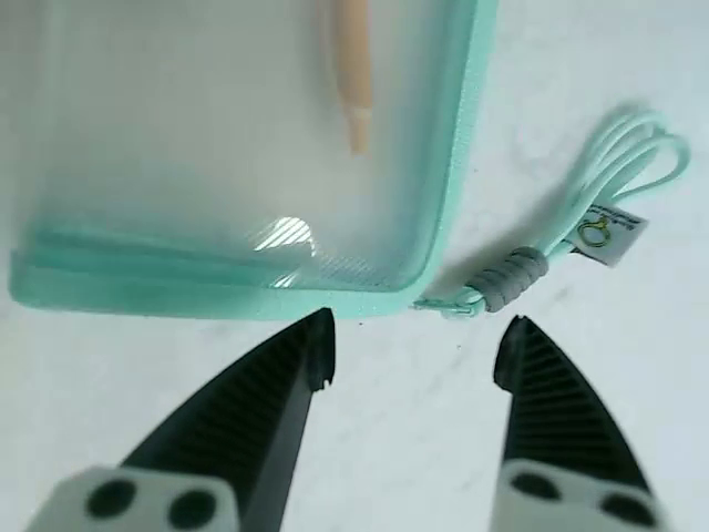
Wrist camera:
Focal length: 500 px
Estimate how far from the lens the spot at x=216, y=54 is. Approx. 6.1 inches
Tell me how much more distant the spot at x=397, y=262 is than the spot at x=142, y=37. Approx. 2.3 inches
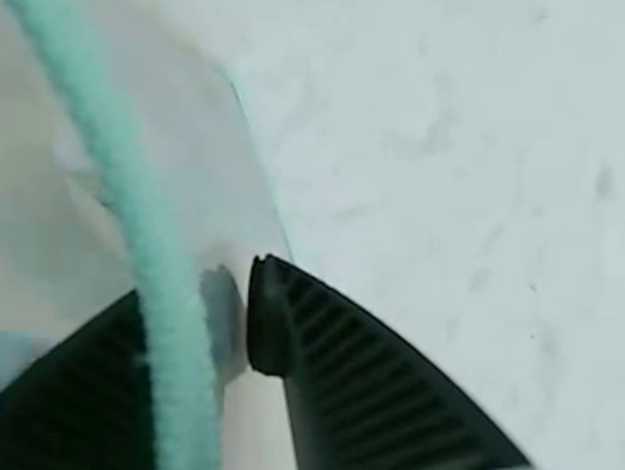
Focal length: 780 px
Estimate how far from the lens the spot at x=190, y=23 is. Approx. 10.9 inches
Tell me how much more distant the spot at x=567, y=337 is than the spot at x=327, y=342. Approx. 6.9 inches
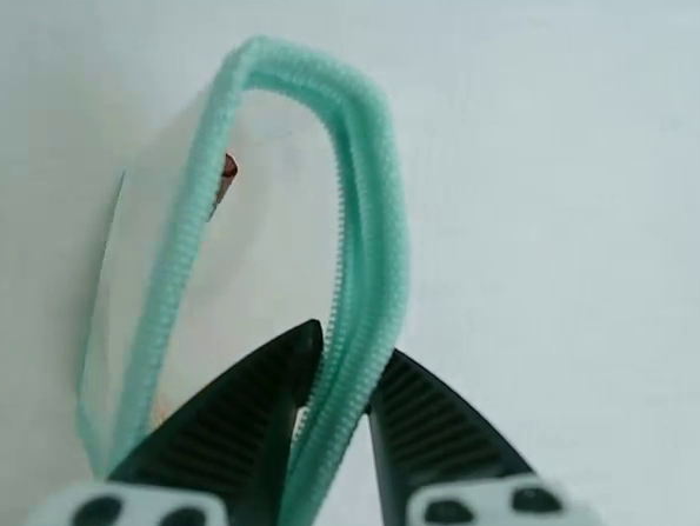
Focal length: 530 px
Estimate how far from the lens the spot at x=433, y=268 is. Approx. 11.4 inches
Tell me how much more distant the spot at x=278, y=275 is than the spot at x=261, y=500. Approx. 7.5 inches
